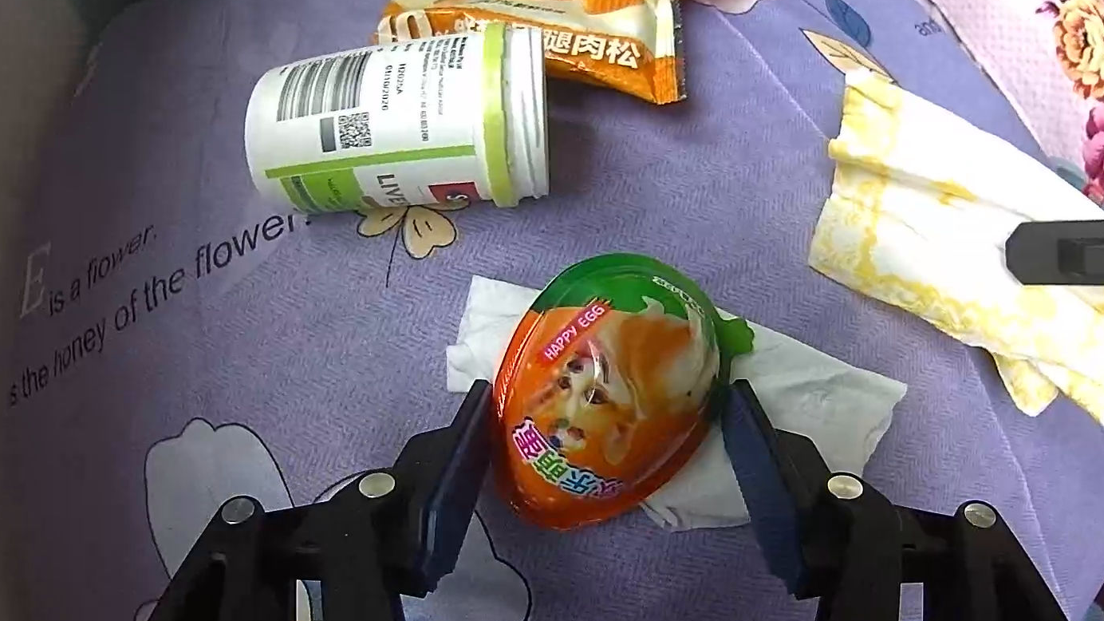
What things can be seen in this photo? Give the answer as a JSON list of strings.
["egg-shaped package", "white and green plastic bottle", "orange snack packet", "white tissue", "yellow and white cloth or tissue", "black gripper jaws", "purple printed fabric"]
the tissue @ <813, 414> vs the egg @ <613, 390>, which is further away
The tissue.
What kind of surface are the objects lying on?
They are lying on purple fabric printed with flowers and words.
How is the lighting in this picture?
Fairly even, with a darker left edge.
From this photo, how wide is the egg @ <613, 390>?
5.1 cm.
